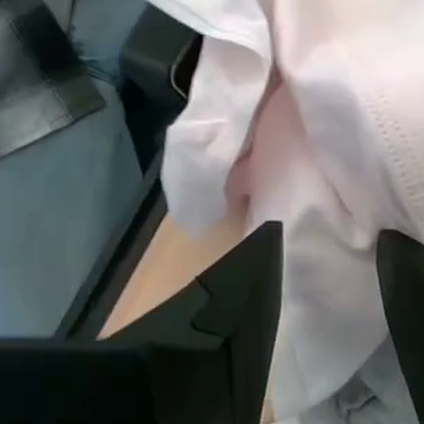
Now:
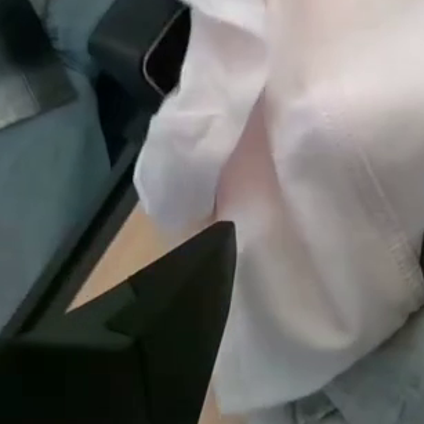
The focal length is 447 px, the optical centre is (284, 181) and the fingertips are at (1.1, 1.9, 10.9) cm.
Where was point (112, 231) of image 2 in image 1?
[151, 231]
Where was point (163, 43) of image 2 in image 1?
[187, 55]
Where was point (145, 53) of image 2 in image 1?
[172, 65]
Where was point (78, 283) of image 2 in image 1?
[121, 284]
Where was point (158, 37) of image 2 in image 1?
[182, 51]
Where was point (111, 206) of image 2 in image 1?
[148, 209]
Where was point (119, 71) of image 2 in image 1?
[146, 80]
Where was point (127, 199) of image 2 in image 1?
[161, 201]
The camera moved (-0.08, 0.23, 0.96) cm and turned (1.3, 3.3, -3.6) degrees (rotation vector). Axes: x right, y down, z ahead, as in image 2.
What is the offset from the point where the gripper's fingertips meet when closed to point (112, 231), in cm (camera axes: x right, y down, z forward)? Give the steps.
Same point in image 1: (151, 231)
Lens distortion: small
Without the rotation = (151, 231) rotated by (-1.3, -3.3, 3.6) degrees = (119, 233)
Shift in x = 119 - 112 = 7 px, too small to triangulate
Depth ~ 19.9 cm
Right of the camera = (x - centre x) * depth / focal length = (112 - 284) * 19.9 / 447 = -7.7 cm
Down from the camera = (y - centre y) * depth / focal length = (231 - 181) * 19.9 / 447 = 2.2 cm
Offset = (right, down, depth) - fingertips = (-7.7, 2.2, 19.9) - (1.1, 1.9, 10.9) = (-8.8, 0.3, 9.0) cm
If I closed now, would that point be between the fingertips? no
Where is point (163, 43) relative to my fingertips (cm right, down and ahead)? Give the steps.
Same point in image 1: (187, 55)
Lens distortion: small
Without the rotation = (187, 55) rotated by (-1.3, -3.3, 3.6) degrees = (168, 58)
Shift in y = 58 - 43 = 15 px
Pixels from centre = 58 - 181 = -123 px
Depth = (focal length * move down - pixels from centre * move ahead) / shift = (447 * 0.23 - (-123) * 0.96) / 15 = (102.81 - (-118.08)) / 15 = 220.89 / 15 = 14.7 cm
Right of the camera = (x - centre x) * depth / focal length = (163 - 284) * 14.7 / 447 = -4.0 cm
Down from the camera = (y - centre y) * depth / focal length = (43 - 181) * 14.7 / 447 = -4.5 cm
Offset = (right, down, depth) - fingertips = (-4.0, -4.5, 14.7) - (1.1, 1.9, 10.9) = (-5.1, -6.4, 3.8) cm
If I closed now, would that point be between the fingertips? no
